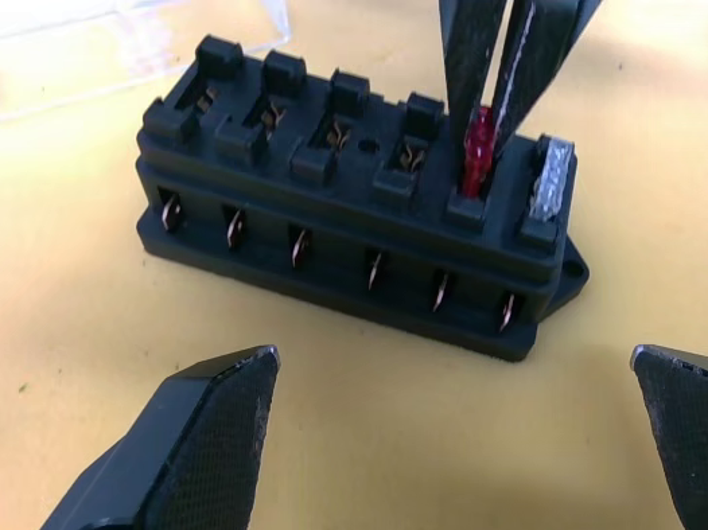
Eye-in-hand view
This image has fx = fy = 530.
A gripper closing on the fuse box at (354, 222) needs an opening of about 4 centimeters.
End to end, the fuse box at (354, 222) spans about 10 centimeters.
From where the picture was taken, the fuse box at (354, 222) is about 10 centimeters away.
